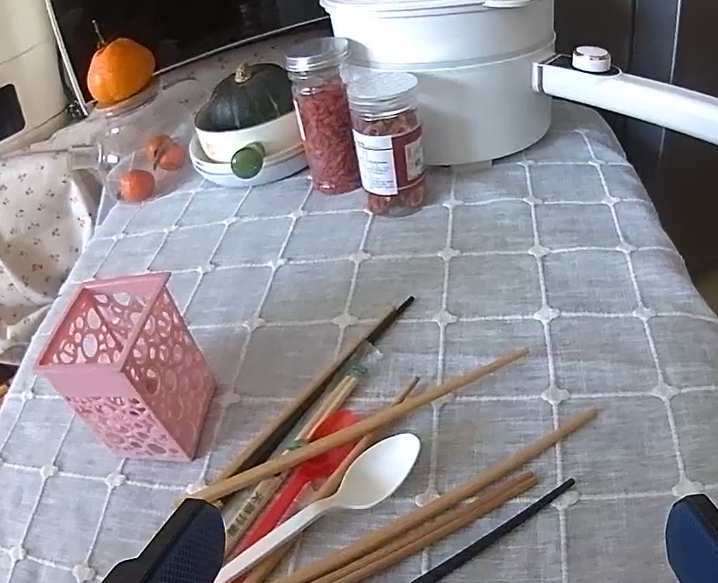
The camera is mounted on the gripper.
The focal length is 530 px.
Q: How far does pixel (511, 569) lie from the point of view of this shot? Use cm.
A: About 22.9 cm.
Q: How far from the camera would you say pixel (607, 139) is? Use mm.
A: About 512 mm.
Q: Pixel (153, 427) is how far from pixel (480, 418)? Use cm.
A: About 19.8 cm.
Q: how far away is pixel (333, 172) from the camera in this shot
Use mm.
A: About 505 mm.
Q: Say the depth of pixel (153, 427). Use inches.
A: About 11.7 in.
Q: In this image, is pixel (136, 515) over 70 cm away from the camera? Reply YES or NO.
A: NO.
